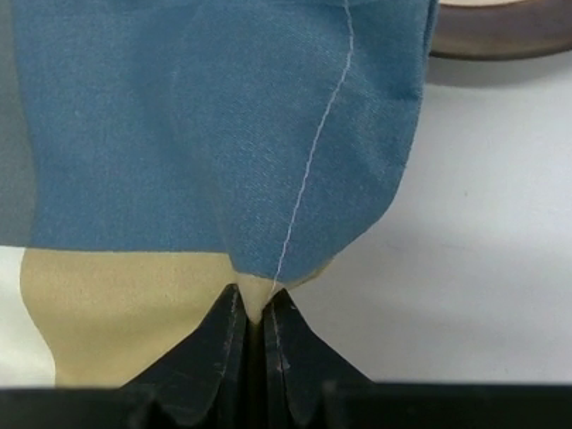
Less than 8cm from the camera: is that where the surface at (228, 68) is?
No.
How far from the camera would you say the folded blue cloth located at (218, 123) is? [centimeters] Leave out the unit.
19
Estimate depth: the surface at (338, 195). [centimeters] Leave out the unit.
17
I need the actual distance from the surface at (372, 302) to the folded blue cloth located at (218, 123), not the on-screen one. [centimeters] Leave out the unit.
11
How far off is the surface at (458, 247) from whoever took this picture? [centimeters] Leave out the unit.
24
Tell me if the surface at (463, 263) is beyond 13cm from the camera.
Yes.
